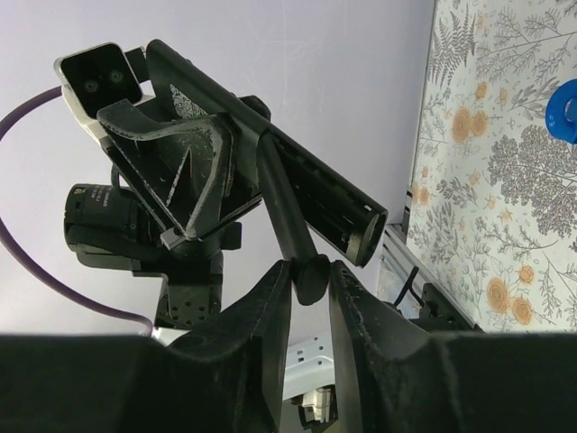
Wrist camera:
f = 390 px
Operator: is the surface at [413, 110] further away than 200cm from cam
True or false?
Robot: False.
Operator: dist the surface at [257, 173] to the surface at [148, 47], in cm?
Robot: Roughly 8.8cm.
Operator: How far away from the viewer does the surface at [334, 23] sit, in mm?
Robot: It's about 643mm away.
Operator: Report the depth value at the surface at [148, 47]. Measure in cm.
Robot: I'd say 20.1cm.
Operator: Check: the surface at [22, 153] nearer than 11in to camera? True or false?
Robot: False.
